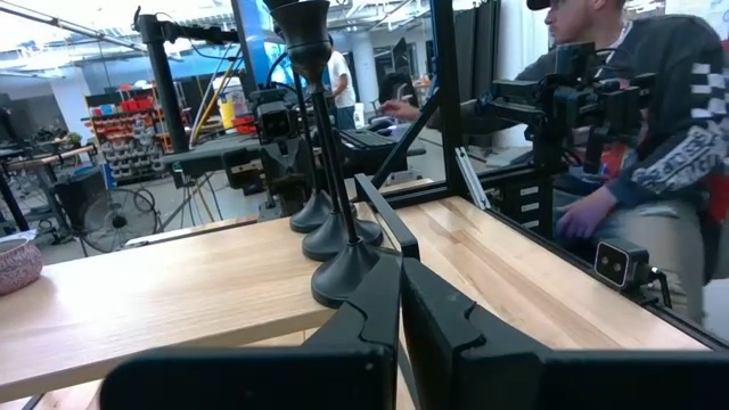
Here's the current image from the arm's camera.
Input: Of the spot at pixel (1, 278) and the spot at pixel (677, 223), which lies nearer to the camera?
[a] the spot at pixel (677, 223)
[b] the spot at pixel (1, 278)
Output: [b]
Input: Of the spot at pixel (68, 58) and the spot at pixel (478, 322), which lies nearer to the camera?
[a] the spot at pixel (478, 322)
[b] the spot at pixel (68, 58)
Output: [a]
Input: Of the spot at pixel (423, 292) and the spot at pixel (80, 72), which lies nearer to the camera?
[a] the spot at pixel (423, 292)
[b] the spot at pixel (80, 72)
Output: [a]
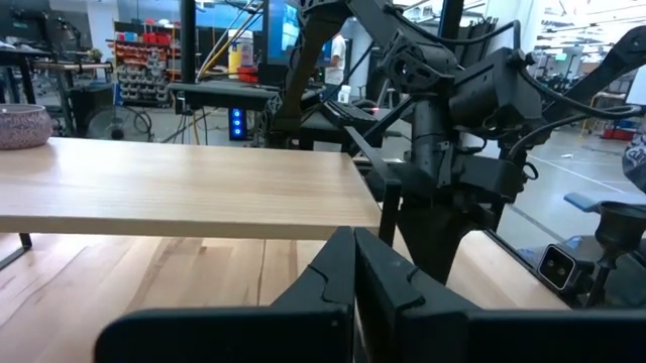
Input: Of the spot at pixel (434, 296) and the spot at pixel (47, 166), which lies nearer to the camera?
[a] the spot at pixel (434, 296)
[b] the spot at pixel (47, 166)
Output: [a]
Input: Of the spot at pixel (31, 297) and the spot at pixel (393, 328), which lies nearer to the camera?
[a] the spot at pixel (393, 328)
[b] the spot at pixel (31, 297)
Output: [a]
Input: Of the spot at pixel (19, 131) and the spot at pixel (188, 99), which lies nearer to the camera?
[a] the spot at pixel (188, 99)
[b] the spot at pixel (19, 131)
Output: [b]
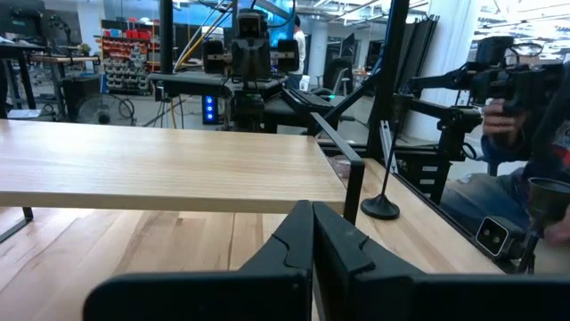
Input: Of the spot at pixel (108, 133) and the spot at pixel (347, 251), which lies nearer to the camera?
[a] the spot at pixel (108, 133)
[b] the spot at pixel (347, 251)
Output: [b]
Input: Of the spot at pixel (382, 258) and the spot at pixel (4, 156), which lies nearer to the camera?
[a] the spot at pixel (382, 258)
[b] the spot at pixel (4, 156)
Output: [a]
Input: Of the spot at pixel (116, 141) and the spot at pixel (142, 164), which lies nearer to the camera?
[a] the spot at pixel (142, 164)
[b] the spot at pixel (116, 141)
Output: [a]
